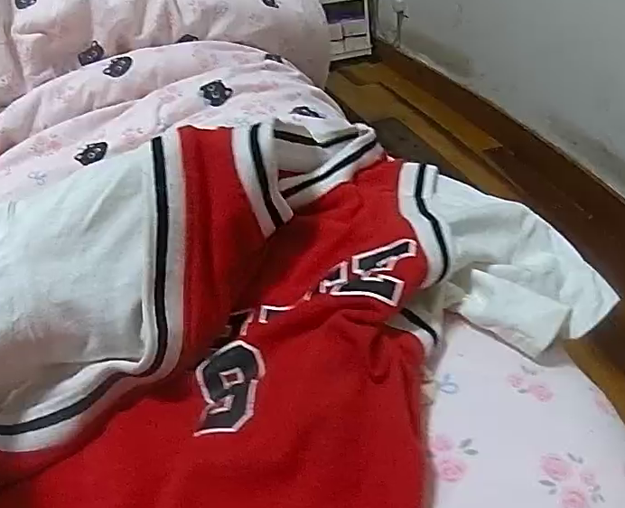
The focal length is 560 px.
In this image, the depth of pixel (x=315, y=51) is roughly 28 inches.
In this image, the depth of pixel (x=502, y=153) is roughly 56 inches.
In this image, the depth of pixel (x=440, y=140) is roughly 60 inches.
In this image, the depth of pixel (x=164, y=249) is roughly 9 inches.
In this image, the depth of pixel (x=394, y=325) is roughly 9 inches.
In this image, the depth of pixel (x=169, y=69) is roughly 22 inches.
